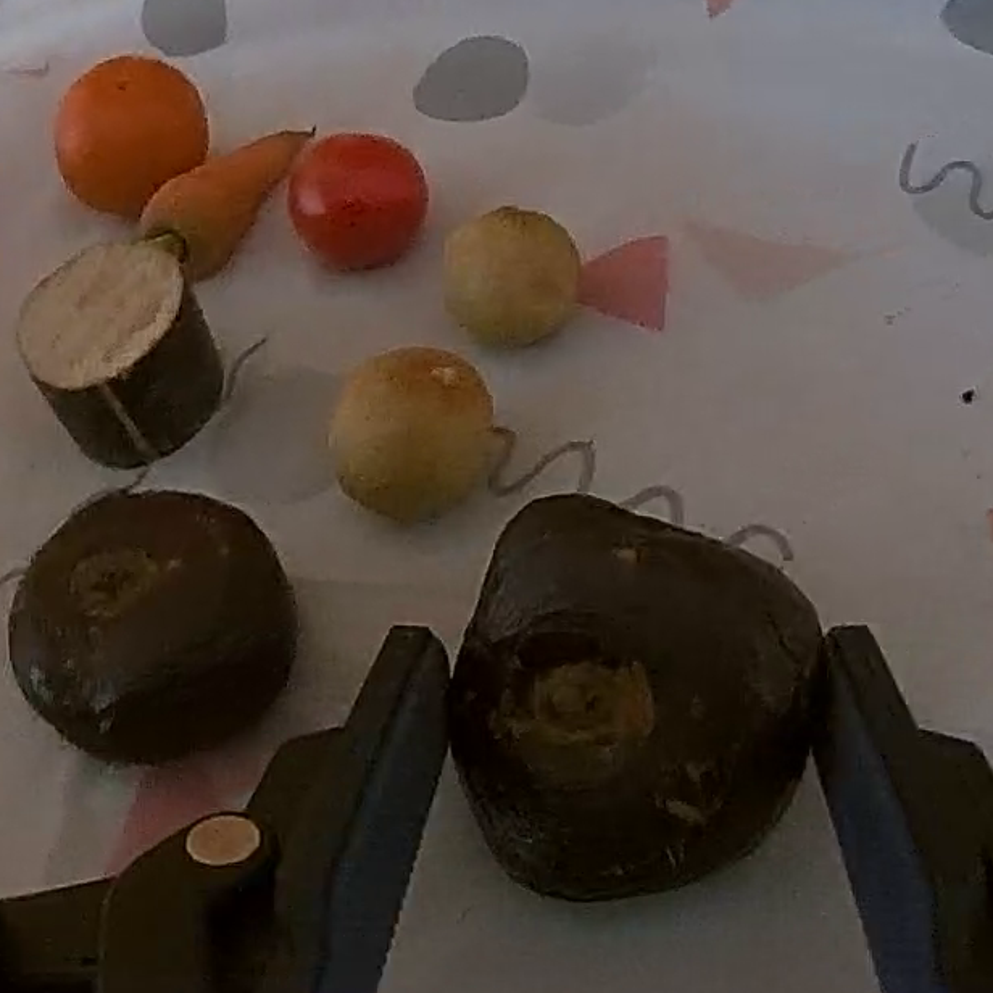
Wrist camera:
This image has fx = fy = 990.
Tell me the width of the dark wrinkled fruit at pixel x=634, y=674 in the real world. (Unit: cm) about 4.0 centimeters
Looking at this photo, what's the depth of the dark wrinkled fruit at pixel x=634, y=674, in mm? about 100 millimeters
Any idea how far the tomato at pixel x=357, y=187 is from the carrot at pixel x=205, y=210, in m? about 0.037 meters
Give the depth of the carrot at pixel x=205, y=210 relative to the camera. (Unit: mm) about 197 millimeters
